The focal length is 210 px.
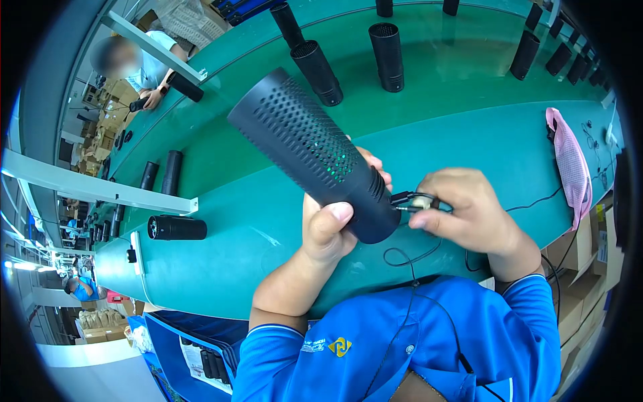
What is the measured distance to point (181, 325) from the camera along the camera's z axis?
0.565 metres

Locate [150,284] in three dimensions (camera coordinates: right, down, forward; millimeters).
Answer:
(-671, 339, 574)

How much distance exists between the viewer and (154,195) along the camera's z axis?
1.560 ft

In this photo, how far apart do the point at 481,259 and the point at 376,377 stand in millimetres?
297

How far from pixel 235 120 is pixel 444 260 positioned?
1.258 ft

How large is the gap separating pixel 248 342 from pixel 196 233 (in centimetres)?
33.9

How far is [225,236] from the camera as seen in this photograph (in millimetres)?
470

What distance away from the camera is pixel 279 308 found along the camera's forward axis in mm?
280

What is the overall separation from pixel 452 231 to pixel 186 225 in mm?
528

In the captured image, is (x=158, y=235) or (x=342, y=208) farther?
(x=158, y=235)

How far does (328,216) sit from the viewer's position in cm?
15.1

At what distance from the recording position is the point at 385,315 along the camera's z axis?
22.2cm

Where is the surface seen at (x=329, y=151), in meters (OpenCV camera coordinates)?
(0.009, -0.032, 0.134)

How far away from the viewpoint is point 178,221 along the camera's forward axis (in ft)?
1.342

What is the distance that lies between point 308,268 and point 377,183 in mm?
130

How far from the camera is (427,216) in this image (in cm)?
15.4

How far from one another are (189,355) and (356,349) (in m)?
1.036

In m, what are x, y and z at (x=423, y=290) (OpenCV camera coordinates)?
(0.148, 0.125, 0.238)

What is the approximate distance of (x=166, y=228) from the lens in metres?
0.366
